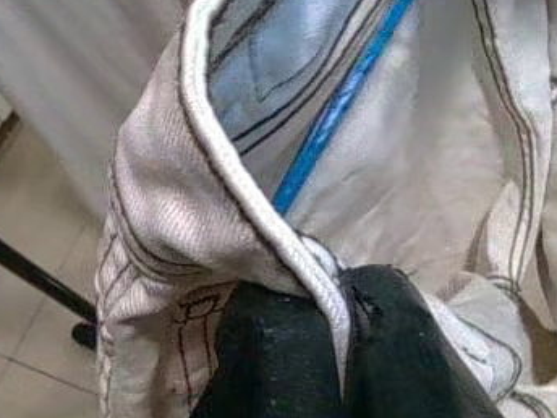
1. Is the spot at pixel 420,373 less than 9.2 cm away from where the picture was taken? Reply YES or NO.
YES
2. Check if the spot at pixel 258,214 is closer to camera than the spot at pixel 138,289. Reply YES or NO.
YES
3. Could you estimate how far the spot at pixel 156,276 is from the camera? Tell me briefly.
Depth: 10.1 cm.
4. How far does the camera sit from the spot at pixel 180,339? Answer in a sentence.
The spot at pixel 180,339 sits about 11.6 cm away.
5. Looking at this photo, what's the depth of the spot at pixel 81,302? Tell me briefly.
Looks like 82.6 cm.
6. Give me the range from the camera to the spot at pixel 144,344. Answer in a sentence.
It's roughly 11.8 cm from the lens.
